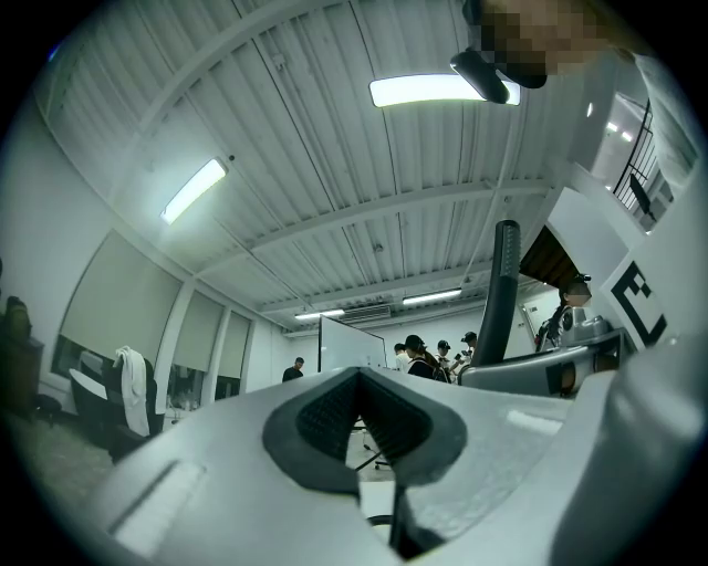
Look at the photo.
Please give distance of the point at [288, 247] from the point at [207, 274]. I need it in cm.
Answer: 178.6 centimeters
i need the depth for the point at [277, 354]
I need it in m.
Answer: 4.013 meters
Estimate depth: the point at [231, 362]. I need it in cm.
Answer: 280.1 centimeters
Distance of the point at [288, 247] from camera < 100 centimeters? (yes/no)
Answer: no
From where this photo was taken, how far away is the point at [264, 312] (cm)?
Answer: 347.5 centimeters
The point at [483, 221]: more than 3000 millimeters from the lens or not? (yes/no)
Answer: no
